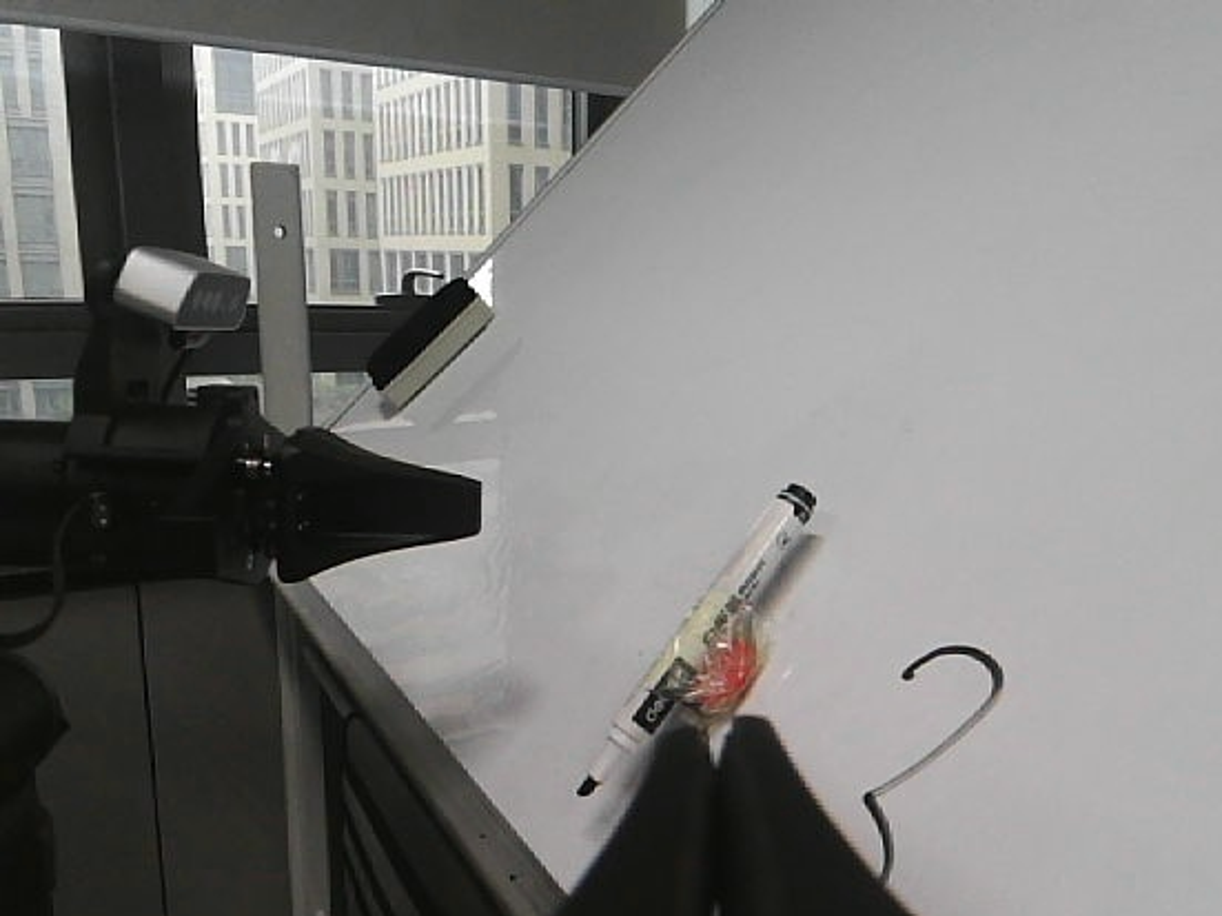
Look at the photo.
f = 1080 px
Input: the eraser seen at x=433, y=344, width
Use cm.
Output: Roughly 4.7 centimeters
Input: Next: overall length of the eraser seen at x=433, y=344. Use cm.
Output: Roughly 11.1 centimeters
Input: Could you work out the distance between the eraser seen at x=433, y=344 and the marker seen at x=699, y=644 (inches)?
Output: Roughly 21.5 inches
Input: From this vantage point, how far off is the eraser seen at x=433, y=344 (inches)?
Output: Roughly 33.8 inches
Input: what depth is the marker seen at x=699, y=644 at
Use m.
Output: Roughly 0.392 meters
